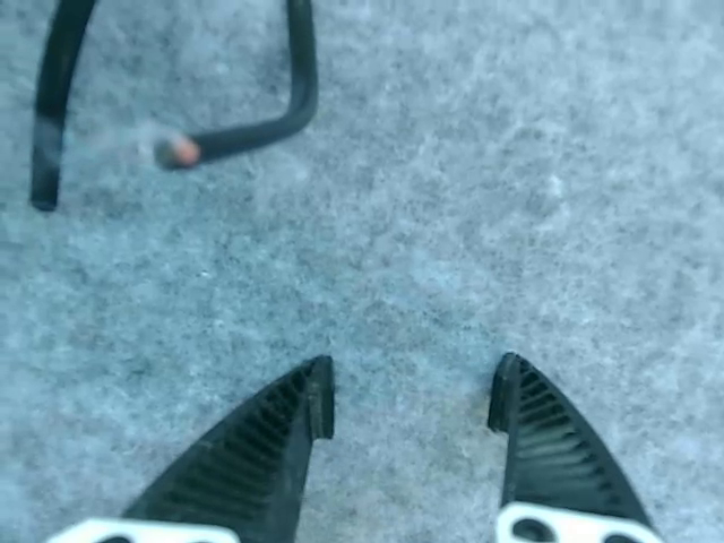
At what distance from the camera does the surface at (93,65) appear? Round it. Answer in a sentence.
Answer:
That's 11 centimeters.
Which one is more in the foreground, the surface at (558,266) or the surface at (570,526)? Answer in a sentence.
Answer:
The surface at (570,526) is nearer the lens.
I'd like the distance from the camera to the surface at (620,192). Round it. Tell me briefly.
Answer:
Depth: 12 centimeters.
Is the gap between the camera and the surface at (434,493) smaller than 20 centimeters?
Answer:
Yes
